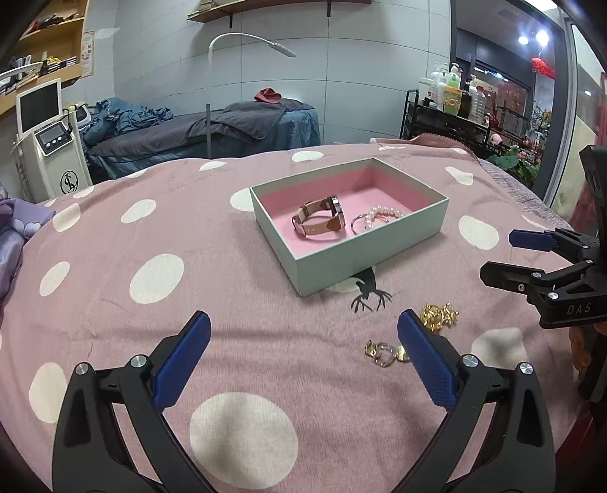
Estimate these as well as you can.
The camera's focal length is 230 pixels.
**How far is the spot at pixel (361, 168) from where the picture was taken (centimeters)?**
It's roughly 33.6 cm from the lens.

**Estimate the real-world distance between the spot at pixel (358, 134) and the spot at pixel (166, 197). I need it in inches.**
About 50.5 in apart.

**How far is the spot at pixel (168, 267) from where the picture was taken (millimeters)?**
Approximately 223 mm.

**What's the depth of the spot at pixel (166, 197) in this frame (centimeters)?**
About 35.3 cm.

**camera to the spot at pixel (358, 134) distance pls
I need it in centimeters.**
About 131.6 cm from the camera.

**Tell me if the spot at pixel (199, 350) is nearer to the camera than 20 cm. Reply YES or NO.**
YES.

